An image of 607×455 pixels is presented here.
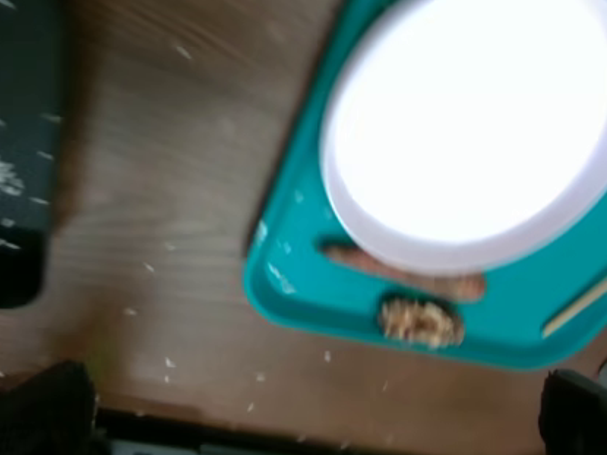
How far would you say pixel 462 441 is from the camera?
498mm

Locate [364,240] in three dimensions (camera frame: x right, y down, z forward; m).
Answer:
(0.038, 0.008, 0.294)

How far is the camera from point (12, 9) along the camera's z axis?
0.219 meters

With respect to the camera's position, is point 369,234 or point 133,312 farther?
point 133,312

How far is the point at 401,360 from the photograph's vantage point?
0.406 metres

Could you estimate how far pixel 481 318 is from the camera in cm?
38.6

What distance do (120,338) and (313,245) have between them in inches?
6.30

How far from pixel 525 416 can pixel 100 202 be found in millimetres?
453

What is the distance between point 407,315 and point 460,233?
0.073 meters

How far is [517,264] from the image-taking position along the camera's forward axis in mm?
354

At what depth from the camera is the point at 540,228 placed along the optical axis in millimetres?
312

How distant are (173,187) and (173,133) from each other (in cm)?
3.5

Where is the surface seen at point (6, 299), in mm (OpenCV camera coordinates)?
(-167, 40, 272)

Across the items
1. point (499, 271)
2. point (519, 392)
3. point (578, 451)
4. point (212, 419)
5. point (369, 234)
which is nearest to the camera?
point (578, 451)

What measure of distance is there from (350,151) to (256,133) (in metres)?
0.054

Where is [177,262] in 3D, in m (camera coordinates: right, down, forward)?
(-0.083, 0.023, 0.318)

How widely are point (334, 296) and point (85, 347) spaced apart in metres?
0.186

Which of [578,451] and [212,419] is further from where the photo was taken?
[212,419]

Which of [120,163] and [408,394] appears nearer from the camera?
[120,163]

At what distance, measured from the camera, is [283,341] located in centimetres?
37.4

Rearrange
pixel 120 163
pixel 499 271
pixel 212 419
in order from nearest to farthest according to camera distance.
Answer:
pixel 120 163
pixel 499 271
pixel 212 419

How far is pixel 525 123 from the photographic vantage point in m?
0.276

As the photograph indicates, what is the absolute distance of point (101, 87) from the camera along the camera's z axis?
246mm
